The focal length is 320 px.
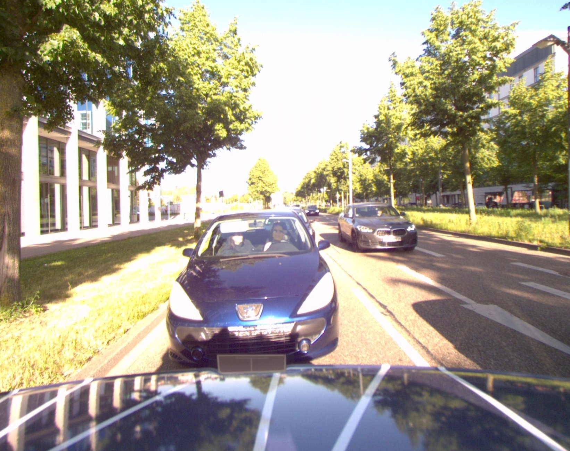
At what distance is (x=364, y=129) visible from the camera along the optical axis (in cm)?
2387

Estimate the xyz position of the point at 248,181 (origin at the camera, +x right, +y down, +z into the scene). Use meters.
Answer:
(-6.32, -7.54, 53.58)

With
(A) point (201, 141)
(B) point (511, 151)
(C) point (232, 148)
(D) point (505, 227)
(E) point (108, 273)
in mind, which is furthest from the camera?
(B) point (511, 151)

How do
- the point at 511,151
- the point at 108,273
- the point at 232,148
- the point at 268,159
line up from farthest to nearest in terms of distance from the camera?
the point at 268,159, the point at 511,151, the point at 232,148, the point at 108,273

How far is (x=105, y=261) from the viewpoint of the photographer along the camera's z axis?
32.1 ft

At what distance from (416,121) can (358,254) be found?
8.93 metres

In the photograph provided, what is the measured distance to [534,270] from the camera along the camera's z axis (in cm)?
741

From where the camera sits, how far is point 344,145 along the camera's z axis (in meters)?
43.3

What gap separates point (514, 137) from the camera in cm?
2374

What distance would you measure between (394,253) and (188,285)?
8171 mm

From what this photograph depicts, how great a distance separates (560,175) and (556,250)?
3139 centimetres

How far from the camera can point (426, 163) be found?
136ft

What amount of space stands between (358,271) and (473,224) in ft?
30.1

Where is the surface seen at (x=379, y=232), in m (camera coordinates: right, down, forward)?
(2.77, 0.19, 9.43)

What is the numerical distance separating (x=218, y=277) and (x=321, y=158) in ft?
205

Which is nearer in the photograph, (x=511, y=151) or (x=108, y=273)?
(x=108, y=273)

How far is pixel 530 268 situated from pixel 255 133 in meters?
10.1

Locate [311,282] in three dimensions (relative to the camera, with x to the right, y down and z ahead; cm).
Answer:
(26, 57, 328)

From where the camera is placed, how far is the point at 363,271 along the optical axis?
779cm

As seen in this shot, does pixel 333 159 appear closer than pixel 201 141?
No

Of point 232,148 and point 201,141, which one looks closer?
point 201,141

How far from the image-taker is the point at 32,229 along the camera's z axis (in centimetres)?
1824

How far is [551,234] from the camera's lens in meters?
11.2
